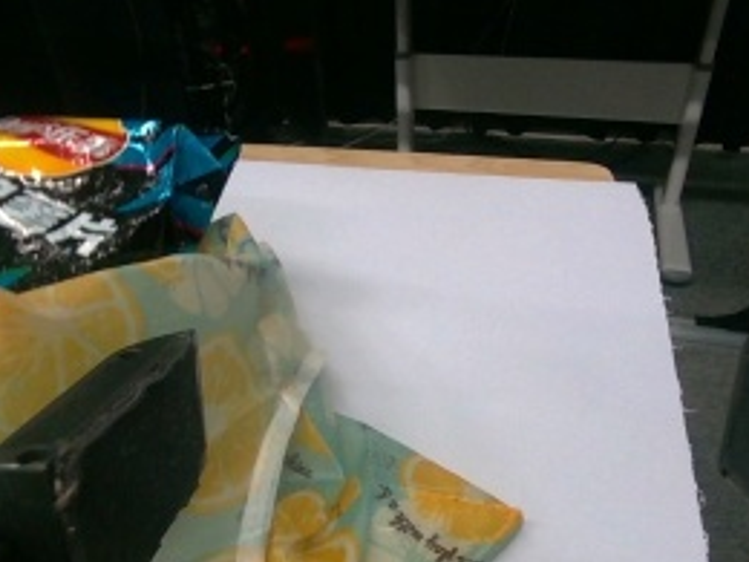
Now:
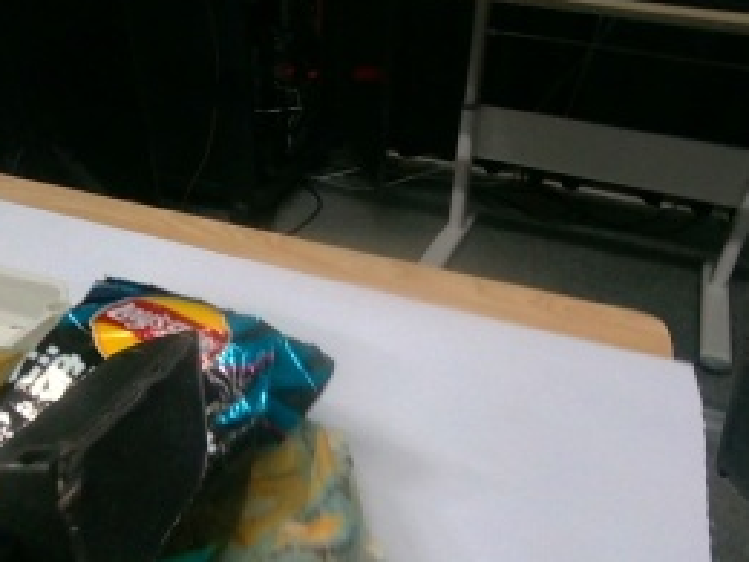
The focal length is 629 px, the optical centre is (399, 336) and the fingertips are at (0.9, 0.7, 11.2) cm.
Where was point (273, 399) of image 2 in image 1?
[180, 192]
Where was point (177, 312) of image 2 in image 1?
[67, 121]
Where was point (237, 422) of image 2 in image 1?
[140, 210]
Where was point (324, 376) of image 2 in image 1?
[232, 157]
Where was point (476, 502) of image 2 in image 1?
[423, 309]
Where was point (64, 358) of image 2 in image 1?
out of view
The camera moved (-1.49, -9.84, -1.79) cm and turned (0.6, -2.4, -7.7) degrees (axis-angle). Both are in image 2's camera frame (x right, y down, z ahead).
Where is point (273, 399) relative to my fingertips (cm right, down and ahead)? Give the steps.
Same point in image 1: (180, 192)
Lens distortion: small
Without the rotation = (180, 192) rotated by (-0.6, 2.4, 7.7) degrees = (230, 175)
Parallax in y = 175 - 399 = -224 px
Pixels from centre = 175 - 336 = -161 px
Depth = (focal length * move down - pixels from centre * move ahead) / parallax = (629 * (-9.84) - (-161) * (-1.79)) / (-224) = (-6189.36 - 288.19) / (-224) = -6477.55 / (-224) = 28.9 cm
Right of the camera = (x - centre x) * depth / focal length = (273 - 399) * 28.9 / 629 = -5.8 cm
Down from the camera = (y - centre y) * depth / focal length = (399 - 336) * 28.9 / 629 = 2.9 cm
From the fingertips = (right, down, depth) - fingertips = (-5.8, 2.9, 28.9) - (0.9, 0.7, 11.2) = (-6.7, 2.2, 17.7) cm
Is that point where the fingertips would close? no
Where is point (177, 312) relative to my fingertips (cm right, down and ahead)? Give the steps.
Same point in image 1: (67, 121)
Lens distortion: small
Without the rotation = (67, 121) rotated by (-0.6, 2.4, 7.7) degrees = (131, 93)
Parallax in y = 93 - 312 = -219 px
Pixels from centre = 93 - 336 = -243 px
Depth = (focal length * move down - pixels from centre * move ahead) / parallax = (629 * (-9.84) - (-243) * (-1.79)) / (-219) = (-6189.36 - 434.97) / (-219) = -6624.33 / (-219) = 30.2 cm
Right of the camera = (x - centre x) * depth / focal length = (177 - 399) * 30.2 / 629 = -10.7 cm
Down from the camera = (y - centre y) * depth / focal length = (312 - 336) * 30.2 / 629 = -1.2 cm
From the fingertips = (right, down, depth) - fingertips = (-10.7, -1.2, 30.2) - (0.9, 0.7, 11.2) = (-11.6, -1.9, 19.0) cm
Is that point where the fingertips would close? no
